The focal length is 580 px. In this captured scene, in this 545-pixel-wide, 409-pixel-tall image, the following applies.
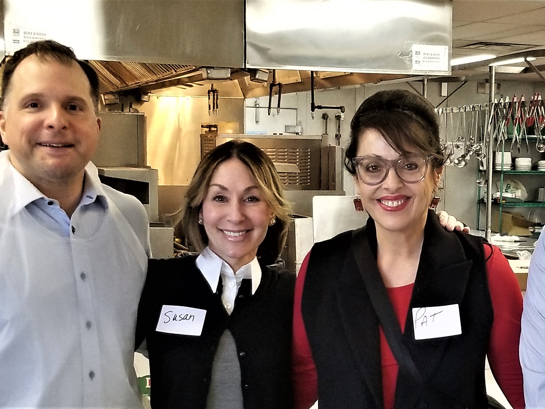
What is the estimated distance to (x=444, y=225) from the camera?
1541 mm

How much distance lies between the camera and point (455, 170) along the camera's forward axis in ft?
25.9

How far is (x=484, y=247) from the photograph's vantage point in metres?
1.47

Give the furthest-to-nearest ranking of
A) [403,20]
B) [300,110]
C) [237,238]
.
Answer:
[300,110] → [403,20] → [237,238]

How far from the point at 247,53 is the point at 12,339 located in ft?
5.12

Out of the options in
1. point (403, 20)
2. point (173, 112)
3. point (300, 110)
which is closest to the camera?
point (403, 20)

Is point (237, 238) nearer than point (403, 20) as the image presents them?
Yes

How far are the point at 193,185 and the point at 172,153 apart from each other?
3722mm

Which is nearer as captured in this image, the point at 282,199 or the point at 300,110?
the point at 282,199

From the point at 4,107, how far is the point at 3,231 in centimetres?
30

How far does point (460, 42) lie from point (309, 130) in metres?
3.49

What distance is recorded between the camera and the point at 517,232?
653cm

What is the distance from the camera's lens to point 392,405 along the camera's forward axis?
1351mm

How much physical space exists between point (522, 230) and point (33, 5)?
5795 millimetres

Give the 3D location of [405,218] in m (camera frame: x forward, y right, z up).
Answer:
(1.42, 0.33, -0.04)

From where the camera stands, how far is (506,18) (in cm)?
346

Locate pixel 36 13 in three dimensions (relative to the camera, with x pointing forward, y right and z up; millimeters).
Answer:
(2304, -889, 723)

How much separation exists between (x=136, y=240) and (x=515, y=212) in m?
6.70

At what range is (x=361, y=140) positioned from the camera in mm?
1479

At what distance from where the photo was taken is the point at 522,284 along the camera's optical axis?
2974mm

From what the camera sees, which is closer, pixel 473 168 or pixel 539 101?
pixel 539 101

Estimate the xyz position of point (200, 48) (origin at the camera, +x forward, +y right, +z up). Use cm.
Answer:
(246, -30, 64)

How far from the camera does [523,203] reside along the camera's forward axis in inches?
278
